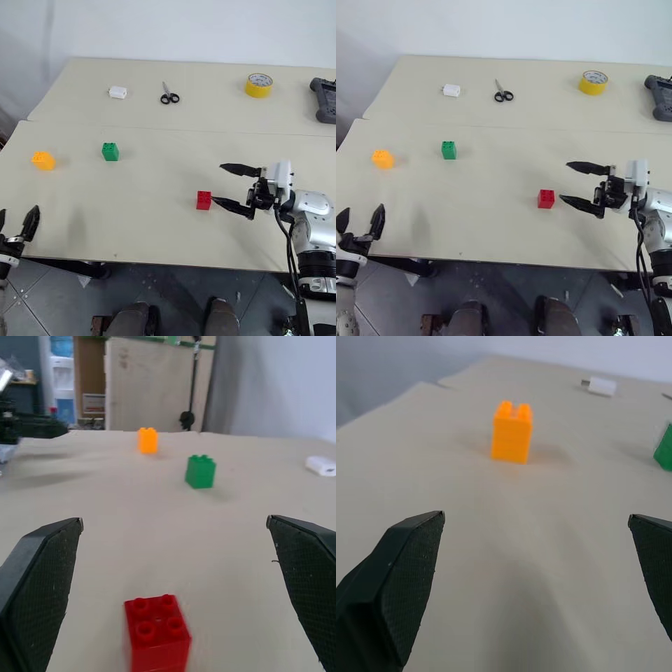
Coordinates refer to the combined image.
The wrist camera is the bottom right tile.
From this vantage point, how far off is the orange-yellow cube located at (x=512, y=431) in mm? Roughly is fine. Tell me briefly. About 221 mm.
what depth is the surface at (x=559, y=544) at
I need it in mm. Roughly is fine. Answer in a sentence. The camera is 150 mm from the surface at (x=559, y=544).
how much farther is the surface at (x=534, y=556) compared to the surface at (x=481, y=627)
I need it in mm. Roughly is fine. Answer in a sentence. The surface at (x=534, y=556) is 35 mm farther back.
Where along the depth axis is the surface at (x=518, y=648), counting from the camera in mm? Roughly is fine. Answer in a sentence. It's about 103 mm away.
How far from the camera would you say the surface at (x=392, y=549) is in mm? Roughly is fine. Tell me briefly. Maybe 69 mm.
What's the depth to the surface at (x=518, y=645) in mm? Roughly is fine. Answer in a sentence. It's 103 mm away.
